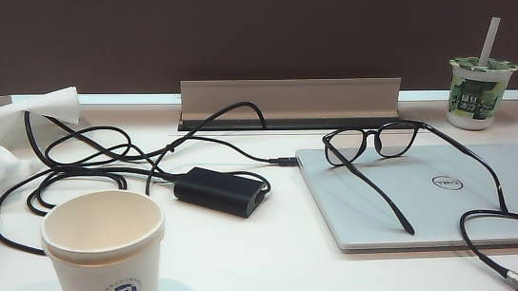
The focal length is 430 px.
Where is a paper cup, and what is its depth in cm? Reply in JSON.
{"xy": [102, 237], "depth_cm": 30.5}
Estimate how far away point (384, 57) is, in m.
0.744
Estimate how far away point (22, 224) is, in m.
0.436
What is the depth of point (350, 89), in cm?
73.1
